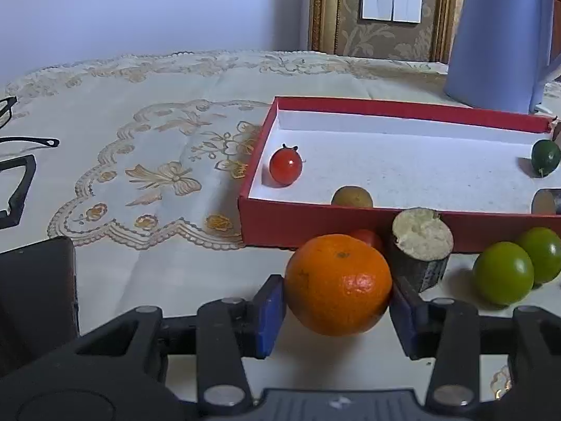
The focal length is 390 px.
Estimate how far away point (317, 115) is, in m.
0.380
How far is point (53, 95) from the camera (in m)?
0.477
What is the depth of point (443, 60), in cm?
105.2
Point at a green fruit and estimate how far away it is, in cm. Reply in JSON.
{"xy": [503, 269], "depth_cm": 19.0}
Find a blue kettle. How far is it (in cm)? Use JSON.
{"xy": [500, 58], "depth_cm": 47.4}
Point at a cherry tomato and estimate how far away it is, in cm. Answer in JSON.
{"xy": [285, 165], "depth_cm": 28.5}
